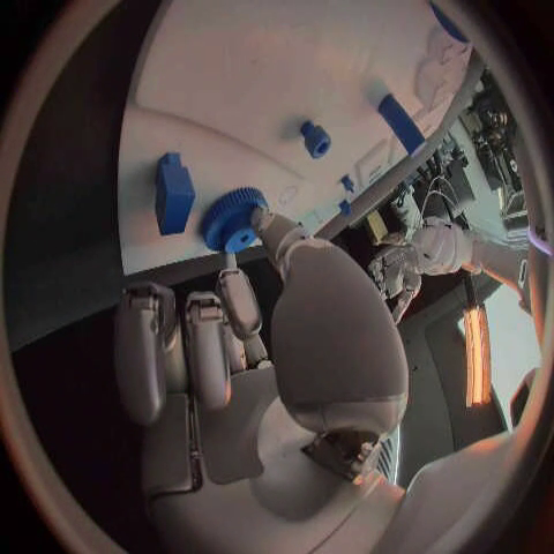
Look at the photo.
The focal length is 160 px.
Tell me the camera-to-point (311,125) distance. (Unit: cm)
6.6 centimeters
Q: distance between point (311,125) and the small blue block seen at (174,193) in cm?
7.1 centimeters
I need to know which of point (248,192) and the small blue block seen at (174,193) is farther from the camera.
point (248,192)
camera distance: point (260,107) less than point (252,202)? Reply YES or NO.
YES
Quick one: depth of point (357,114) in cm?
7.6 centimeters
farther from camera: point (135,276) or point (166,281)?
point (166,281)
